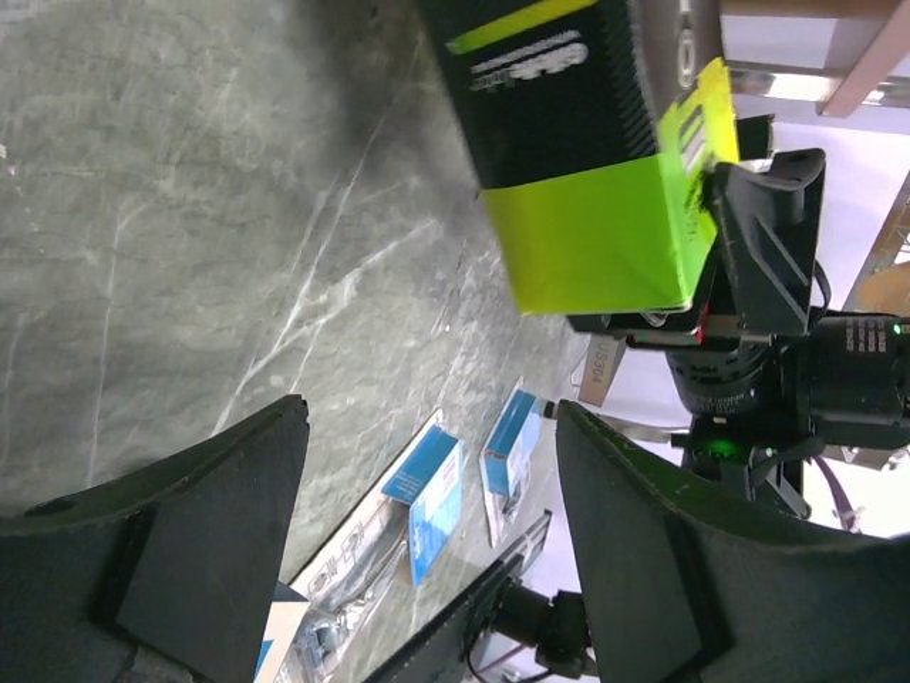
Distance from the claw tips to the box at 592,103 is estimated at 8.9 centimetres.
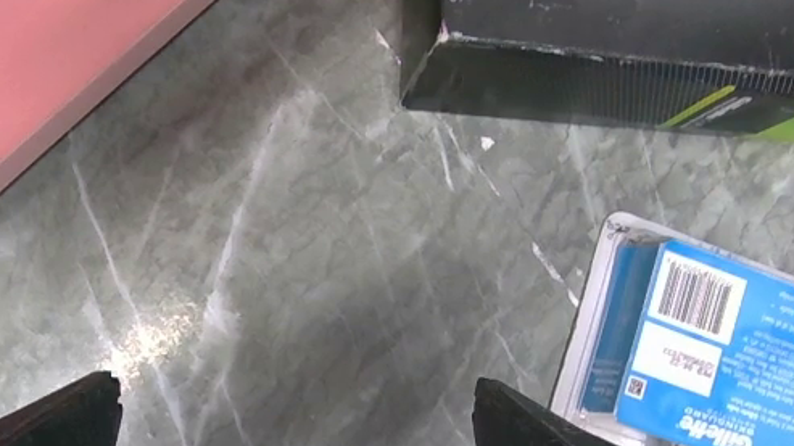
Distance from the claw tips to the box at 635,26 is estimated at 15.6 centimetres.
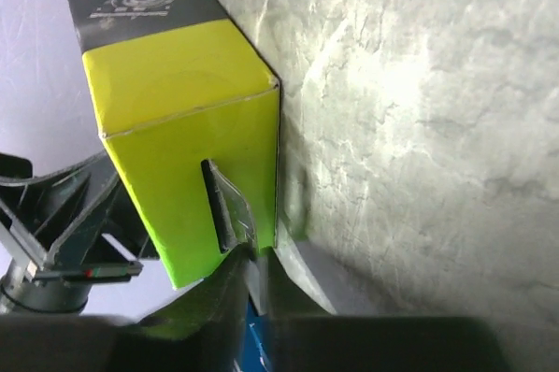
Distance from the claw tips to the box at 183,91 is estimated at 7.0 centimetres.
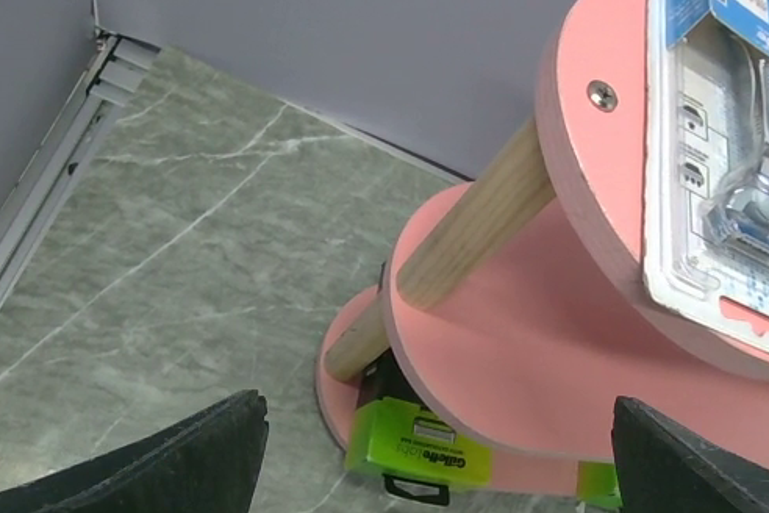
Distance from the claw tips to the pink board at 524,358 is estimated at 22.6 centimetres.
